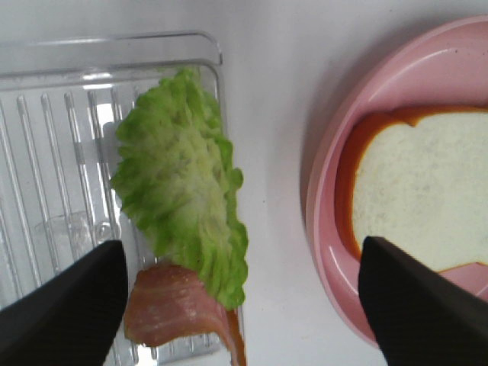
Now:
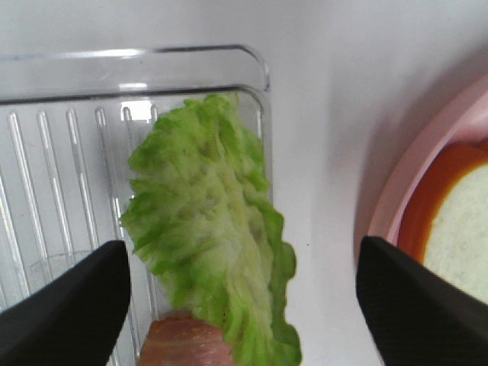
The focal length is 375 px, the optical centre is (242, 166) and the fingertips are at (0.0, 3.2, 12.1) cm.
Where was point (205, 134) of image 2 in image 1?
[176, 106]
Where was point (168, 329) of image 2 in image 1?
[152, 277]
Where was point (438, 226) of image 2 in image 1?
[360, 175]
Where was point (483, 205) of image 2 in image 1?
[393, 157]
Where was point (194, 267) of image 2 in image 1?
[172, 221]
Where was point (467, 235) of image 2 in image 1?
[383, 182]
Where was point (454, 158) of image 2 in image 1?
[369, 124]
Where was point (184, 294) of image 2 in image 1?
[164, 246]
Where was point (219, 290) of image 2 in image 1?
[193, 239]
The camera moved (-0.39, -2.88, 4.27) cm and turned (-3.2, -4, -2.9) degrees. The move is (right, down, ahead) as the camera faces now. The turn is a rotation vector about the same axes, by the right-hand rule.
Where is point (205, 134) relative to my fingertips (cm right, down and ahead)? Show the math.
Same point in image 1: (176, 106)
Lens distortion: small
Corrected for the turn = (176, 106) rotated by (3.2, 4, 2.9) degrees = (206, 82)
Disparity in y = 82 − 134 = -52 px
Pixels from centre = 82 − 166 = -84 px
Depth = (focal length × move down − pixels from centre × move ahead) ÷ disparity = (375 × (-2.88) − (-84) × 4.27) ÷ (-52) = (-1080 − (-358.68)) ÷ (-52) = -721.32 ÷ (-52) = 13.9 cm
Right of the camera = (x − centre x) × depth ÷ focal length = (205 − 242) × 13.9 ÷ 375 = -1.4 cm
Down from the camera = (y − centre y) × depth ÷ focal length = (134 − 166) × 13.9 ÷ 375 = -1.2 cm
Offset = (right, down, depth) − fingertips = (-1.4, -1.2, 13.9) − (0.0, 3.2, 12.1) = (-1.4, -4.4, 1.8) cm
If I closed now, would that point be between the fingertips? no
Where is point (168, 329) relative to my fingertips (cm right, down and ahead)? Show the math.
Same point in image 1: (152, 277)
Lens distortion: small
Corrected for the turn = (152, 277) rotated by (3.2, 4, 2.9) degrees = (176, 249)
Disparity in y = 249 − 329 = -80 px
Pixels from centre = 249 − 166 = 83 px
Depth = (focal length × move down − pixels from centre × move ahead) ÷ disparity = (375 × (-2.88) − 83 × 4.27) ÷ (-80) = (-1080 − 354.41) ÷ (-80) = -1434.41 ÷ (-80) = 17.9 cm
Right of the camera = (x − centre x) × depth ÷ focal length = (168 − 242) × 17.9 ÷ 375 = -3.5 cm
Down from the camera = (y − centre y) × depth ÷ focal length = (329 − 166) × 17.9 ÷ 375 = 7.8 cm
Offset = (right, down, depth) − fingertips = (-3.5, 7.8, 17.9) − (0.0, 3.2, 12.1) = (-3.5, 4.6, 5.8) cm
If I closed now, would that point be between the fingertips? no
